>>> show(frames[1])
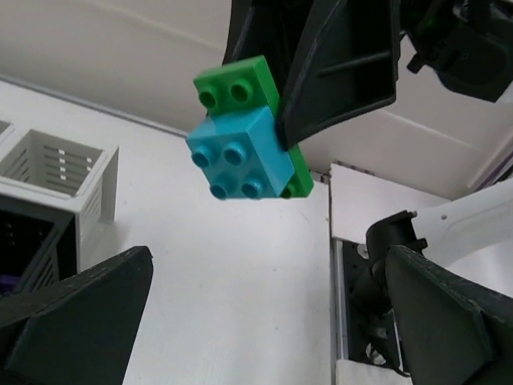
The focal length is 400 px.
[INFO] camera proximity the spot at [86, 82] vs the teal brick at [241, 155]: The teal brick at [241, 155].
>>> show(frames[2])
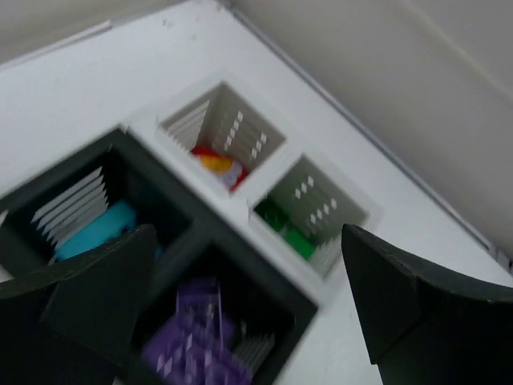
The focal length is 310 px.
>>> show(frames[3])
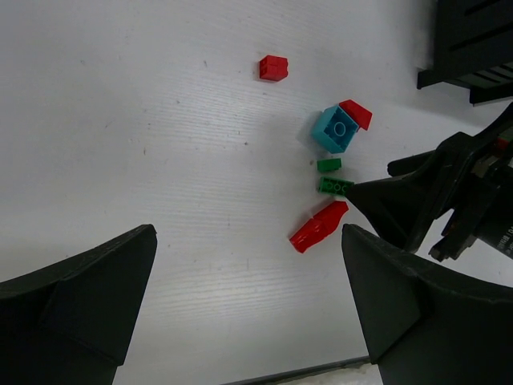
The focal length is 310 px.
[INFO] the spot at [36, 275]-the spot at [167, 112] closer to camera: The spot at [36, 275].
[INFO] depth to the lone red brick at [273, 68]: 26.6 cm.
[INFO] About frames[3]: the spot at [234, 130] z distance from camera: 27.0 cm.
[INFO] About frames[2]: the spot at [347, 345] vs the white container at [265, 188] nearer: The white container at [265, 188].
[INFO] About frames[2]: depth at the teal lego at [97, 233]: 24.8 cm.
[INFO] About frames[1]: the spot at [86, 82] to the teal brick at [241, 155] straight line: 67.0 cm.
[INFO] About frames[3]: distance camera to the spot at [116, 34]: 22.7 cm.
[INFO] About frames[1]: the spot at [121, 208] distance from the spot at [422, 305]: 50.0 cm.
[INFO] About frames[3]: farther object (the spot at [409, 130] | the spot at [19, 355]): The spot at [409, 130].
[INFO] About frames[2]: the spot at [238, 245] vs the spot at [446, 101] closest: The spot at [238, 245].
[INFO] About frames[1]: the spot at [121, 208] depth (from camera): 55.1 cm.
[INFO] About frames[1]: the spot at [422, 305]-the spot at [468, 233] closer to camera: The spot at [422, 305].
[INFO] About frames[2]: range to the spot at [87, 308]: 9.2 cm.
